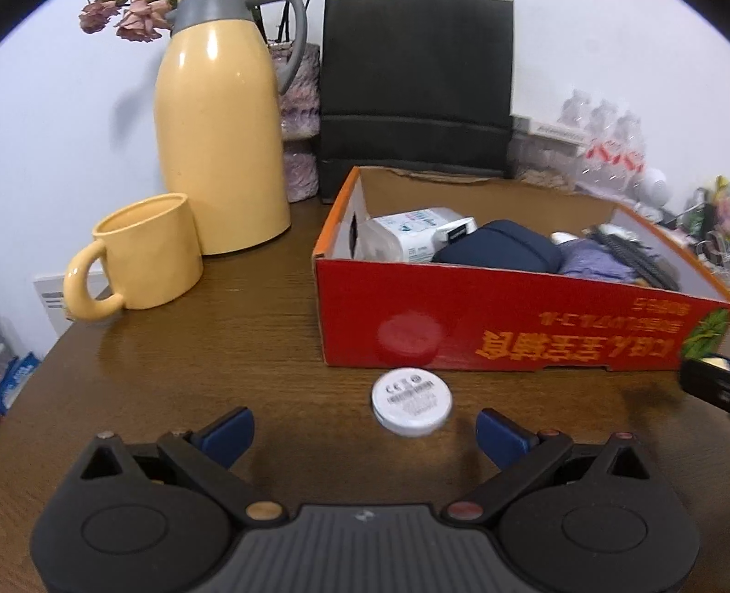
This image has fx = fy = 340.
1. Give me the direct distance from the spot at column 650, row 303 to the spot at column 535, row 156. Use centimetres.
approx. 32.9 centimetres
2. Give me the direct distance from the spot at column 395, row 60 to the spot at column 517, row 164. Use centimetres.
approx. 21.6 centimetres
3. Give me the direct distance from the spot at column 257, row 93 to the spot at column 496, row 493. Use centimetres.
approx. 34.6 centimetres
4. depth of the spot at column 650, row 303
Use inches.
approx. 5.9 inches
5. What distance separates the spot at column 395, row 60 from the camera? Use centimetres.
approx. 36.4 centimetres
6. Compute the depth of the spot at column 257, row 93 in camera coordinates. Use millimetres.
approx. 274 millimetres
